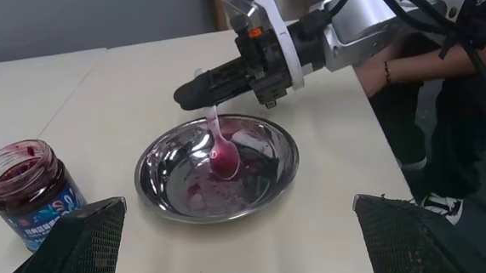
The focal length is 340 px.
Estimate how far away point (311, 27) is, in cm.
28.0
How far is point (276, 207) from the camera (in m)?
0.270
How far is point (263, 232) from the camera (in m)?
0.256
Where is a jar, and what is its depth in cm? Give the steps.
Location: (27, 184)
Edge pixels: (0, 213), (61, 161)
Apparent size = √((61 - 0)² + (213 - 161)²) = 80 px
Actual size ≈ 5.4 cm
Distance = focal length × actual size / apparent size = 340 × 5.4 / 80 = 23.0 cm
